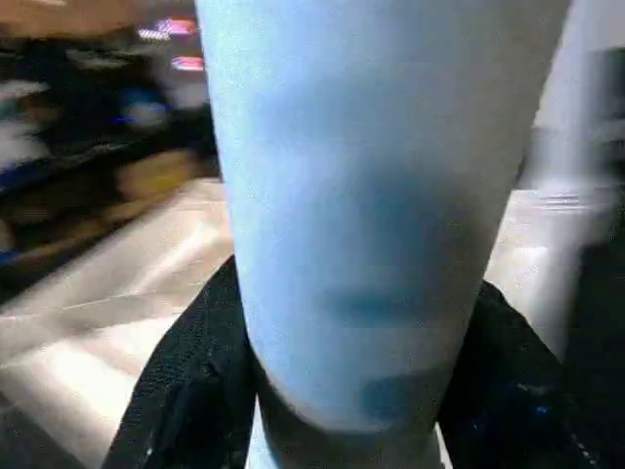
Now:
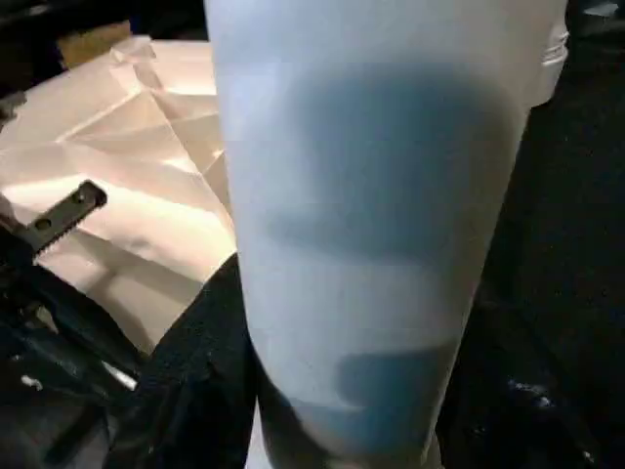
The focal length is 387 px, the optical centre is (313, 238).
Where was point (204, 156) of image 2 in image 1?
hidden
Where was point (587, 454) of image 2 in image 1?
on the gripper
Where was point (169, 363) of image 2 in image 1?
on the gripper
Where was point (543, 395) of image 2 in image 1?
on the gripper
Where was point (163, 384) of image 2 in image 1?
on the gripper
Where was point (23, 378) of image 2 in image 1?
out of view
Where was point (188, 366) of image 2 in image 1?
on the gripper
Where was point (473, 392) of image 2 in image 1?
on the gripper
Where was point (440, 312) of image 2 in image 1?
on the gripper
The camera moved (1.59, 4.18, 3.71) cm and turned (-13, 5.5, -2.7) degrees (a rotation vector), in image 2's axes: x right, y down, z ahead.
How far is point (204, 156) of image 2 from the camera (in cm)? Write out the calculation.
Match in image 1: hidden, so can't triangulate
Depth ≈ 33.5 cm
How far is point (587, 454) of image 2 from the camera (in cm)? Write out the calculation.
Match in image 1: it moves with the camera, so can't triangulate
Depth ≈ 5.2 cm
